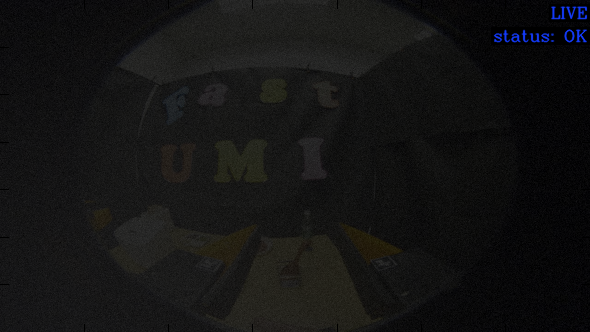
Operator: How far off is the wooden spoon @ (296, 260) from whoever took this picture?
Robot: Roughly 412 millimeters from the viewpoint.
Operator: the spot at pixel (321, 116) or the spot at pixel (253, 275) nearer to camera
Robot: The closer one is the spot at pixel (253, 275).
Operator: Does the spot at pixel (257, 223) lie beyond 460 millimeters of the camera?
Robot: yes
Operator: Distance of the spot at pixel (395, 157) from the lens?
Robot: Depth: 780 millimeters.
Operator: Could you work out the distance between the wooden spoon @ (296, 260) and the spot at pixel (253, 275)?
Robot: About 195 millimeters apart.
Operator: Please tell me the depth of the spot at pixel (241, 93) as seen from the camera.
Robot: The camera is 898 millimeters from the spot at pixel (241, 93).
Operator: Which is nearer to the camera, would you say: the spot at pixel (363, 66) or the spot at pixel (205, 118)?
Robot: I'd say the spot at pixel (205, 118).
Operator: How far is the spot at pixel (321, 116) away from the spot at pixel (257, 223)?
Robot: Somewhere around 931 millimeters.
